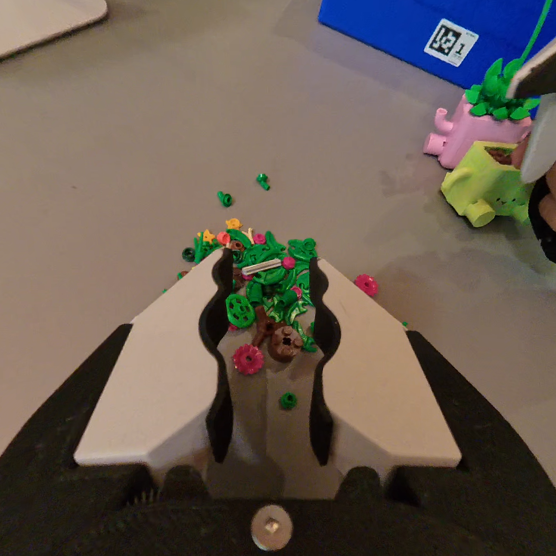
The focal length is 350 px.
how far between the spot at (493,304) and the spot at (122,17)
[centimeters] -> 36.3
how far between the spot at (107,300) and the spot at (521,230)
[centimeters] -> 30.8
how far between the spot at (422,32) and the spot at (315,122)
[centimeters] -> 17.5
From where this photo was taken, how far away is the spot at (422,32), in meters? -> 0.355
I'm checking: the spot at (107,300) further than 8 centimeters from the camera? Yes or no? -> yes
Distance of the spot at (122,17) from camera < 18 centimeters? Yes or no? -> no
